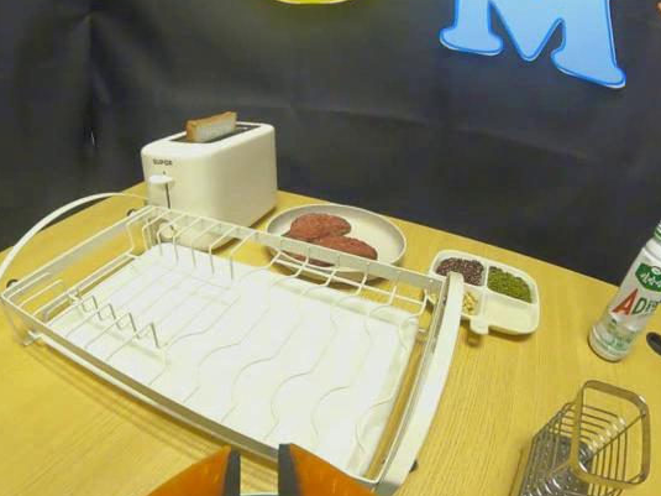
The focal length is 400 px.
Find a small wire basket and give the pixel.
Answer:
[582, 455]

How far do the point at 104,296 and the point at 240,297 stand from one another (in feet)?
0.542

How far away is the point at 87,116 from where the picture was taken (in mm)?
840

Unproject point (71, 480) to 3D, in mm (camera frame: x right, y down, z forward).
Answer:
(-189, 199, 209)

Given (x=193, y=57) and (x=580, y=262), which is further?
(x=193, y=57)

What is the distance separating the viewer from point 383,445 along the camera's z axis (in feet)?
0.938

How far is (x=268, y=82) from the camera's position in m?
0.736

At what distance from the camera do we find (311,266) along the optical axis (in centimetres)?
48.6

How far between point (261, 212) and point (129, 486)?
492mm

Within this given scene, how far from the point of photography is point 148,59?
772 mm

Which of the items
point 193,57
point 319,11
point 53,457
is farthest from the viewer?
point 193,57

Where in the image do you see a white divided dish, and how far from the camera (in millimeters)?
[498,292], 493 millimeters

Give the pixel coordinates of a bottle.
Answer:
[635,292]

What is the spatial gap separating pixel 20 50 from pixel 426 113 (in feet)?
2.830

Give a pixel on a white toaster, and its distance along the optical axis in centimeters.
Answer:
(210, 172), 48.0 centimeters

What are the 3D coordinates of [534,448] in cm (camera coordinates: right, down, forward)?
(17.8, 17.7, 26.4)

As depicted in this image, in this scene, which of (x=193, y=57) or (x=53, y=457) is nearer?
(x=53, y=457)

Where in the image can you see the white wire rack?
[231,339]

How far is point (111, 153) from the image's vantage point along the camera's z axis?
3.063 ft

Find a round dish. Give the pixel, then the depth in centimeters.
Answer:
[377,236], 60.6 centimeters

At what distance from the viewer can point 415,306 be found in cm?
45.2

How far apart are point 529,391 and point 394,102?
574 millimetres

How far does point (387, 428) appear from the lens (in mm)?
301
